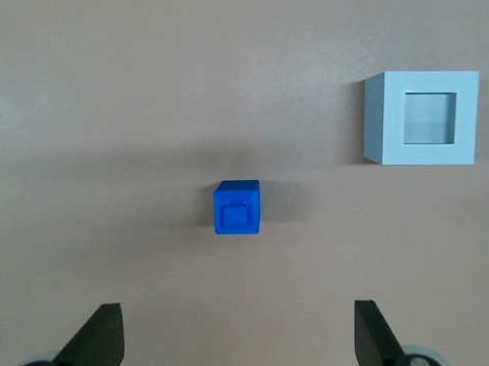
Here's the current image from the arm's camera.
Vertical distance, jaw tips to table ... 313 mm
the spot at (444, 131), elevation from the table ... 69 mm
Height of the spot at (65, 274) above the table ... 0 mm
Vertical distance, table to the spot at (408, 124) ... 68 mm
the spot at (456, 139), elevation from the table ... 78 mm
